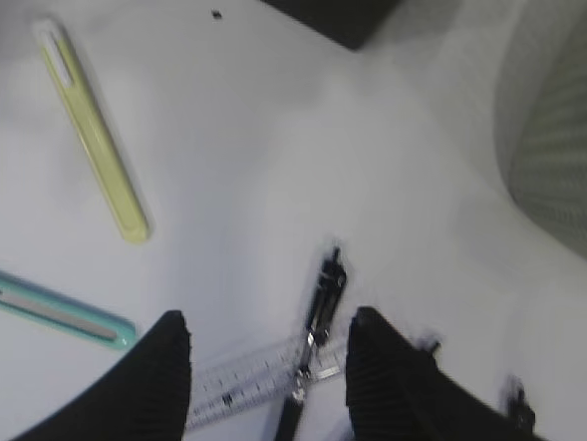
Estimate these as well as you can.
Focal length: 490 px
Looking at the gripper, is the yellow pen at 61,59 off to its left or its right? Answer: left
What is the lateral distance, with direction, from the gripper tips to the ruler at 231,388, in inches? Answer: left by 0.7 in
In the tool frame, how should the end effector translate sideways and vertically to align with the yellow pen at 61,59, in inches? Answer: left by 4.3 in, up by 1.6 in
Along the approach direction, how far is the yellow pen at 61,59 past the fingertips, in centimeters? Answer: roughly 18.7 cm
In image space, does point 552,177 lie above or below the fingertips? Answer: above
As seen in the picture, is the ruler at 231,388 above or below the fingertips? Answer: below
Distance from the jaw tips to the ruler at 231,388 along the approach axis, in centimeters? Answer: roughly 12.9 cm
